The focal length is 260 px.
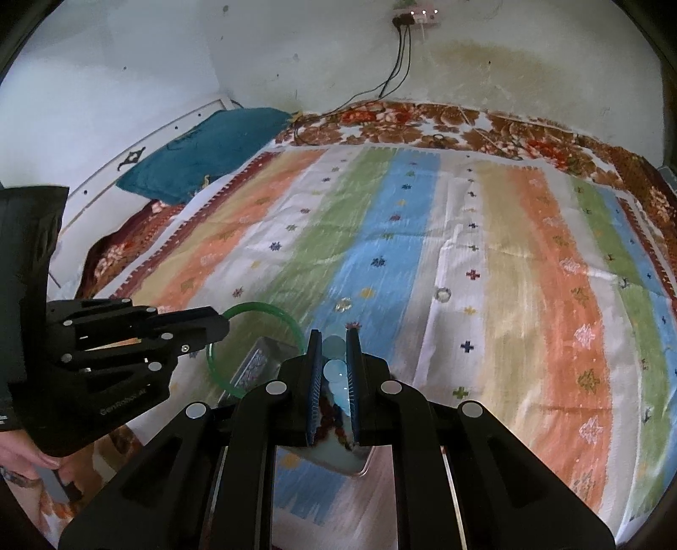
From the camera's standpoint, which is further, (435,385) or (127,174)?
(127,174)

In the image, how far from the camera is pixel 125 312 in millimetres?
125

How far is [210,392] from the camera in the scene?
0.268 meters

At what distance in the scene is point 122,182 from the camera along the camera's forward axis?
0.680 meters

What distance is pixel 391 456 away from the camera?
0.657 ft

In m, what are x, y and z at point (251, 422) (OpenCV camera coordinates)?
(-0.023, 0.040, 0.060)

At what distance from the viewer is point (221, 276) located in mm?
421

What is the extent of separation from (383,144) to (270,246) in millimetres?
503

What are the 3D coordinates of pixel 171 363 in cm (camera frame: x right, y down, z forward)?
(-8.3, 4.3, 10.6)

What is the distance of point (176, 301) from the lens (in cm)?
39.7

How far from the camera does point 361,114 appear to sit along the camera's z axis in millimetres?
863

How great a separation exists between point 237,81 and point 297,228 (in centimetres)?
107.6

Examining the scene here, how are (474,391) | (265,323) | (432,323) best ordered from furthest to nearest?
(265,323)
(432,323)
(474,391)

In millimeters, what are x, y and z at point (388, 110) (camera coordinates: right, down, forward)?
(192, -634, 837)

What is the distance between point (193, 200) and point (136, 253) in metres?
0.228

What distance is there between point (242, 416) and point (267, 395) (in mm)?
11

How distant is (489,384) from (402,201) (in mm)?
375

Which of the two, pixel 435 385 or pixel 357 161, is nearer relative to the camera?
pixel 435 385

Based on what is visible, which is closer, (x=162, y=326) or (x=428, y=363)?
(x=162, y=326)

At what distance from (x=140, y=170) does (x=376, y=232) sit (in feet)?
2.978

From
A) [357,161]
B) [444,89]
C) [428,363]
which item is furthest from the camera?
[444,89]

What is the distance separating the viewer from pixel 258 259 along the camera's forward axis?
436 millimetres

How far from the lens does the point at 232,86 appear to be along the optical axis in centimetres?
97.8
